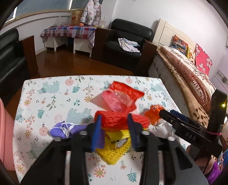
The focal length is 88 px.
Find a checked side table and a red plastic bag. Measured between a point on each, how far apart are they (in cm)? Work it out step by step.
Checked side table: pixel (68, 31), depth ≈ 104.6 cm
Red plastic bag: pixel (121, 98), depth ≈ 20.4 cm
Offset across the image ≈ 132.3 cm
Depth offset = 104.6 - 20.4 = 84.2 cm
Total distance = √(offset across the image² + depth offset²) = √(132.3² + 84.2²) = 156.8 cm
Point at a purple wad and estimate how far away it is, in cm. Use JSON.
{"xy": [64, 128], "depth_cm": 12.6}
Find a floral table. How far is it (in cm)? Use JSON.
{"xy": [47, 99], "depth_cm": 16.7}
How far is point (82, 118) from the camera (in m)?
0.169
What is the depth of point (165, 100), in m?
0.276
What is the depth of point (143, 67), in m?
1.207
